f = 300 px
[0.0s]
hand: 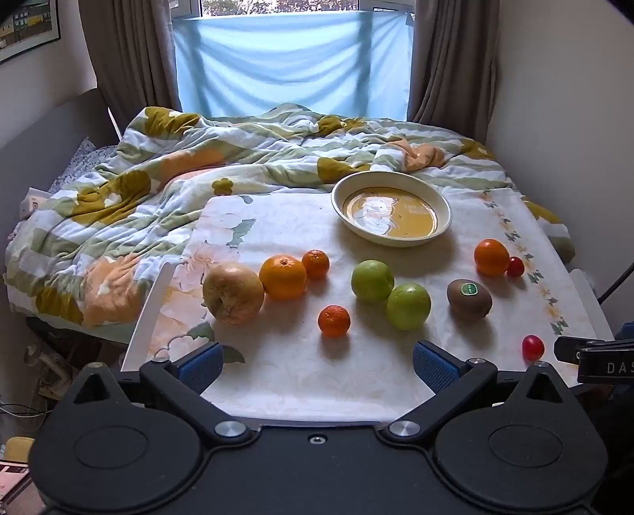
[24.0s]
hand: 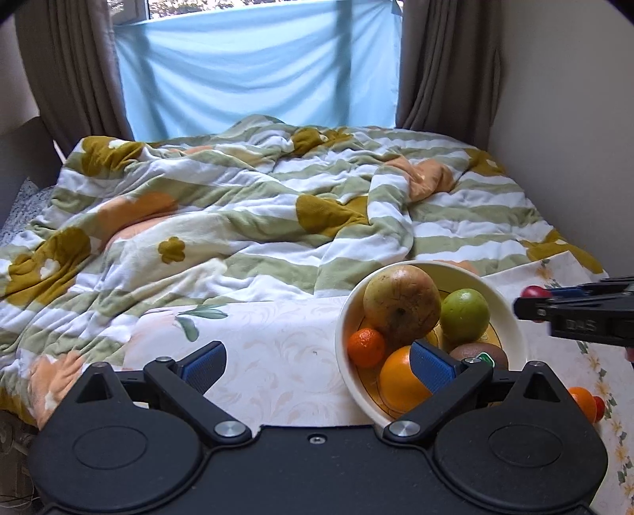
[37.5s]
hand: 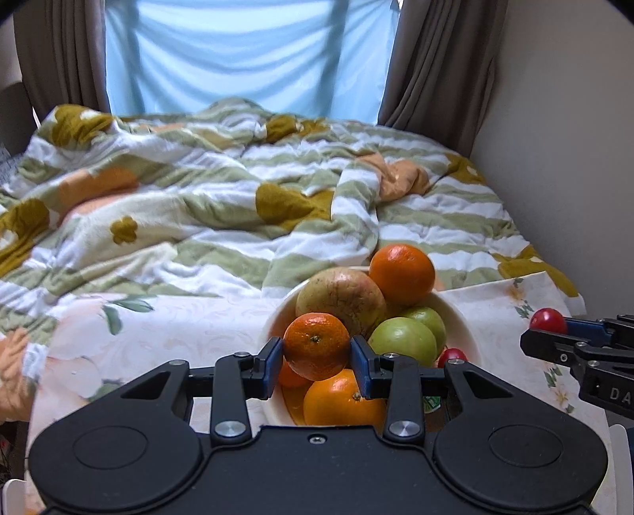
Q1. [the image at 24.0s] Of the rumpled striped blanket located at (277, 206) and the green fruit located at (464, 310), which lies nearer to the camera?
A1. Of the rumpled striped blanket located at (277, 206) and the green fruit located at (464, 310), the camera is closer to the green fruit.

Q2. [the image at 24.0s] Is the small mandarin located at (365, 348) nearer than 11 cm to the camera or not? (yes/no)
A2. no

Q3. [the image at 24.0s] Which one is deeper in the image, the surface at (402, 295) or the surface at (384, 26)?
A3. As for the surface at (384, 26) and the surface at (402, 295), the farther away is the surface at (384, 26).

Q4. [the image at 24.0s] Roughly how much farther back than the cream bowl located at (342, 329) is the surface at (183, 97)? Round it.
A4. The surface at (183, 97) sits deeper in the scene than the cream bowl located at (342, 329), by 83 cm.

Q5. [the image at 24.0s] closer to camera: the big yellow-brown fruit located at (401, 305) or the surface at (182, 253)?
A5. Between the big yellow-brown fruit located at (401, 305) and the surface at (182, 253), the one that comes first in depth is the big yellow-brown fruit located at (401, 305).

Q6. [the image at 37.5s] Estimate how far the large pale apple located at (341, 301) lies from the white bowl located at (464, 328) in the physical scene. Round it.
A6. From the white bowl located at (464, 328) to the large pale apple located at (341, 301) it is 13 cm.

